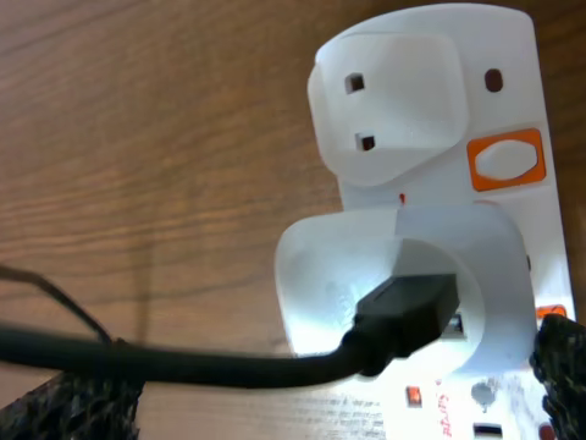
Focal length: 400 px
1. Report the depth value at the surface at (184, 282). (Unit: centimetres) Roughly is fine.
21 cm
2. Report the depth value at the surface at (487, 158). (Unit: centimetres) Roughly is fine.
11 cm
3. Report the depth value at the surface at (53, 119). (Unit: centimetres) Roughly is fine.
23 cm
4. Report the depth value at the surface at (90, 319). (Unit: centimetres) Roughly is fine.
24 cm
